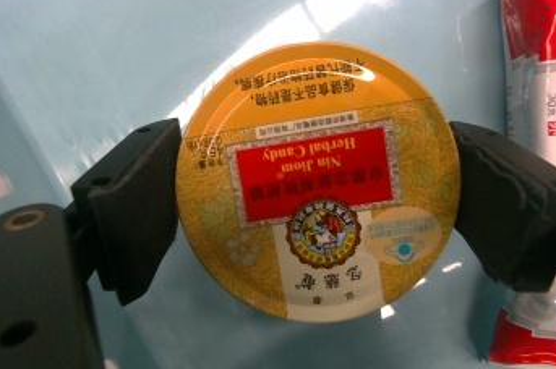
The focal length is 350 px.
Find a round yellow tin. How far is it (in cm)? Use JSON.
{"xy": [318, 170], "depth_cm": 7.3}
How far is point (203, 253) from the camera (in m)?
0.075
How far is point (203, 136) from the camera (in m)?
0.073
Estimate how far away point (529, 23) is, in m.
0.089
